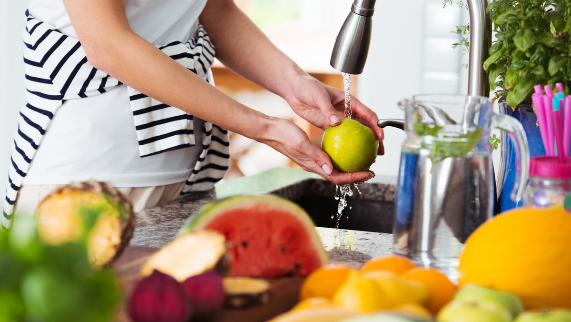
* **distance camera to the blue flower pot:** 151 centimeters
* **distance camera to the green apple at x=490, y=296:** 95 centimeters
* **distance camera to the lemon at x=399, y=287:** 95 centimeters
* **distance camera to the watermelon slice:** 113 centimeters
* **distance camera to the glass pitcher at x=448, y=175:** 122 centimeters
